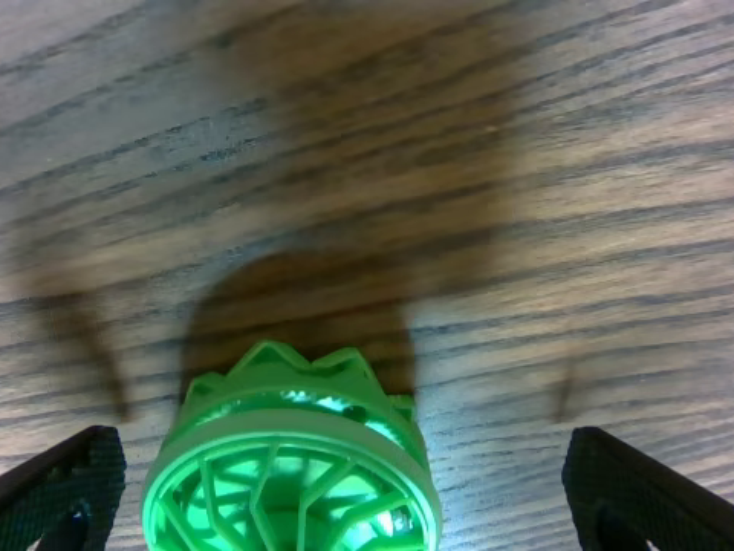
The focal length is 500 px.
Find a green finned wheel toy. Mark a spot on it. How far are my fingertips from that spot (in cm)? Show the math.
Where the fingertips would meet: at (335, 455), depth ≈ 9.5 cm
Green finned wheel toy: at (291, 466), depth ≈ 7.7 cm
Ahead = object depth − fingertip depth = 7.7 − 9.5 = -1.8 cm
Right of the fingertips ≈ -0.7 cm
Down from the fingertips ≈ -0.5 cm
Straight-line distance = √(ahead² + right² + down²) = √((-1.8)² + (-0.7)² + (-0.5)²) = 2.0 cm
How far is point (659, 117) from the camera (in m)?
0.077
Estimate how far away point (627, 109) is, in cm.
7.6
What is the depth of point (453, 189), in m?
0.082
